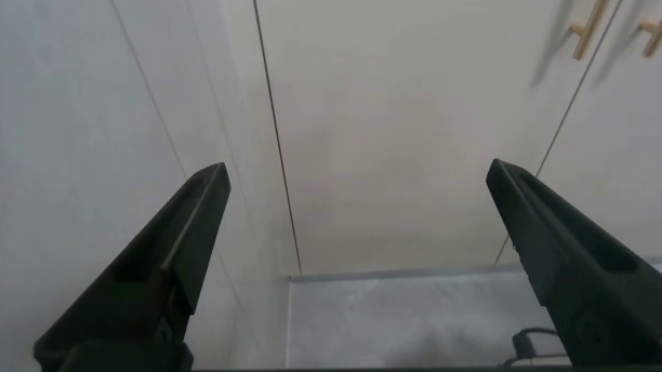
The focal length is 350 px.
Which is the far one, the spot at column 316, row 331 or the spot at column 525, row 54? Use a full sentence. Depth comparison of the spot at column 316, row 331 and the spot at column 525, row 54: the farther is the spot at column 316, row 331.
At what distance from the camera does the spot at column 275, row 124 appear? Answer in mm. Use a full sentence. The scene depth at the spot at column 275, row 124 is 509 mm.
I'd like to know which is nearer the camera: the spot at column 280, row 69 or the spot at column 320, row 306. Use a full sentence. Comparing how far the spot at column 280, row 69 and the spot at column 320, row 306 are from the camera, the nearer is the spot at column 280, row 69.
